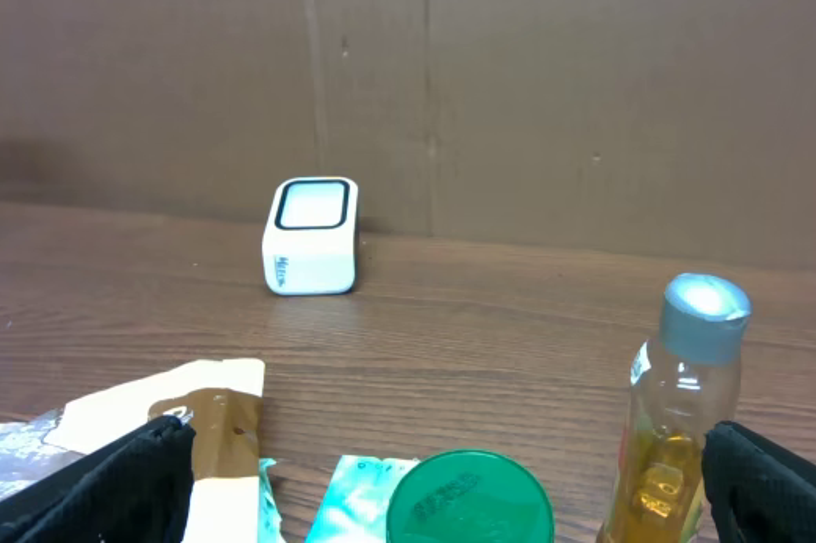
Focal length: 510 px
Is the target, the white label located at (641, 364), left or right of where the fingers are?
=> right
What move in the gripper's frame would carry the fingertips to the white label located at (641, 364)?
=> right 7.7cm, then down 6.1cm, then forward 10.8cm
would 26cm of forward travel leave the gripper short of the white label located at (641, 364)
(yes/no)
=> no
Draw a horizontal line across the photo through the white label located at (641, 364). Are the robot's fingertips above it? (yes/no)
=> no
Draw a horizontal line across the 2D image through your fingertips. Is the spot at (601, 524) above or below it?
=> below
